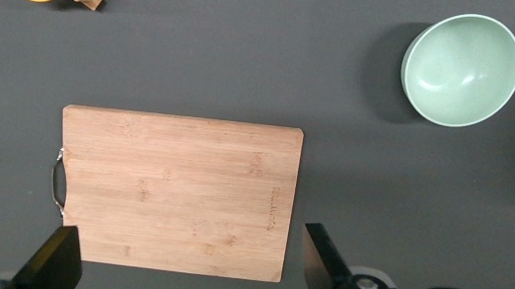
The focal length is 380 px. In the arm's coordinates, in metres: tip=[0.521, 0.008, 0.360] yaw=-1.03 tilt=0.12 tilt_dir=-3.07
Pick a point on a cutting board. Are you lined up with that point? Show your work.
Cutting board: at (173, 193)
Where the gripper would land: (224, 96)
Error right in the image ≈ -0.076 m
Error up in the image ≈ -0.138 m
Image right, in the arm's axes = (cos(yaw), sin(yaw)) = (cos(-1.03), sin(-1.03)) = (0.515, -0.857)
Image up, in the arm's axes = (-sin(yaw), cos(yaw)) = (0.857, 0.515)
Move = error right * image right + error up * image up = -0.076 * (0.515, -0.857) + (-0.138) * (0.857, 0.515) = (-0.157, -0.006) m
Target = tip + move = (0.521, 0.008) + (-0.157, -0.006) = (0.364, 0.002) m
Distance to move = sqrt((-0.157)^2 + (-0.006)^2) = 0.157 m
Lined up (within 0.02 m)? 0.157 >= 0.02, so no
